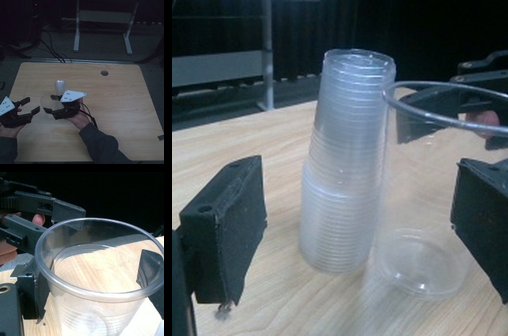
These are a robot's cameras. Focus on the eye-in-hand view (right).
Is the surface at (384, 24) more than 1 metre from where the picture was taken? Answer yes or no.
Yes
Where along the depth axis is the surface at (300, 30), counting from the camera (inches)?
Depth: 93.3 inches.
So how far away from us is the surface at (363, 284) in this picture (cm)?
27.2 centimetres from the camera.
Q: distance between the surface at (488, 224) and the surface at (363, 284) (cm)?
I'd say 21.1 centimetres.
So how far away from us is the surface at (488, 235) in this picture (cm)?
I'd estimate 8.2 centimetres.
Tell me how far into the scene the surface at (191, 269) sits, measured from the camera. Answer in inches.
About 2.6 inches.
